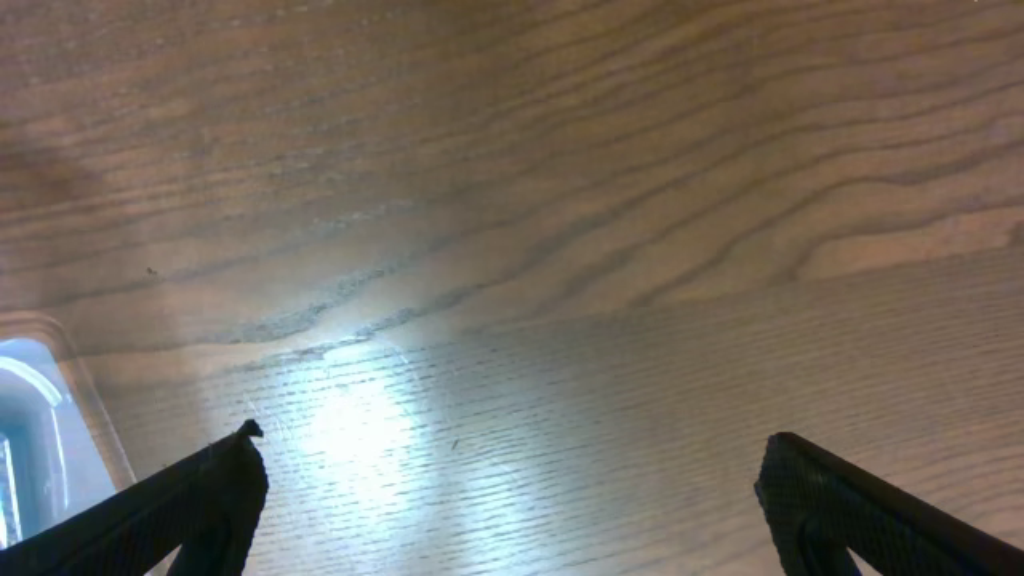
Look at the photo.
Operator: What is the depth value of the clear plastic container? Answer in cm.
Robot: ~24.7 centimetres
